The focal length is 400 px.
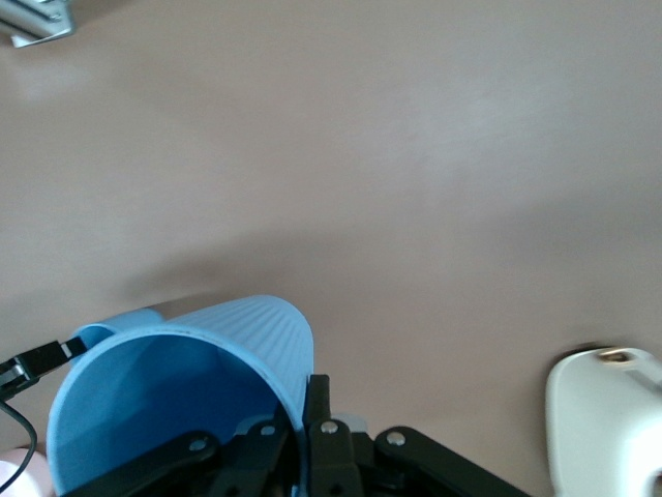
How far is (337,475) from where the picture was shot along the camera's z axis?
89mm

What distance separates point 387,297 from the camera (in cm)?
54.8

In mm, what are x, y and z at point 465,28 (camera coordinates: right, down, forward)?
(160, -268, 480)

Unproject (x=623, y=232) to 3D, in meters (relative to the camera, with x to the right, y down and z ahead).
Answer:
(0.370, -0.023, 0.506)

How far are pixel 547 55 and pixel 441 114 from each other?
14.1cm

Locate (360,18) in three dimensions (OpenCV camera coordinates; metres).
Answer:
(0.033, -0.285, 0.488)

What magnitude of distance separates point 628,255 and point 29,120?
2.688 ft

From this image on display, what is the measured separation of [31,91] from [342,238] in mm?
466

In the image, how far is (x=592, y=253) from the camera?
1.686 feet

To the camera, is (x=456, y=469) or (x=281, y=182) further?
(x=281, y=182)

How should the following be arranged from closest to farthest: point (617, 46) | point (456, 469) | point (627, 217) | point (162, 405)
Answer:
1. point (456, 469)
2. point (162, 405)
3. point (617, 46)
4. point (627, 217)

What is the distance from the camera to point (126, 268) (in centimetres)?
57.3

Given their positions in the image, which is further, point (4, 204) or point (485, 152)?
point (4, 204)

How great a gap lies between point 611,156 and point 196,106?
53.2cm

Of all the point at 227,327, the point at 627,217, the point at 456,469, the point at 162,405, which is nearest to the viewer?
the point at 456,469

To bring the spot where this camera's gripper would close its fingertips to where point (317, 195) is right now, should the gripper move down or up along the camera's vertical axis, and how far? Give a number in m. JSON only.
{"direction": "up", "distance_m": 0.132}

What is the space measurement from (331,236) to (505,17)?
0.340m

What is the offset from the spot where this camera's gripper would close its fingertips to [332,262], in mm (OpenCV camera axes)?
(9, -43, 382)

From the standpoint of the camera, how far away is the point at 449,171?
51.2 cm

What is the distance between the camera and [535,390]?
55.3 centimetres

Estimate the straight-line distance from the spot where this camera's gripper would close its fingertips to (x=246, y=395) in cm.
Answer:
7.1

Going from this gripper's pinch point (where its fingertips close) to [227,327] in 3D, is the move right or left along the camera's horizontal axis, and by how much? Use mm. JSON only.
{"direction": "left", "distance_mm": 26}

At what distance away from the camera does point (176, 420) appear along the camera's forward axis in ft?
0.597

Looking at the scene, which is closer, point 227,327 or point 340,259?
point 227,327

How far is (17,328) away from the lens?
1.989 feet

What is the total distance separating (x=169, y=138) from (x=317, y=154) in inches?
7.90

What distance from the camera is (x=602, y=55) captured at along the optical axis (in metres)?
0.473
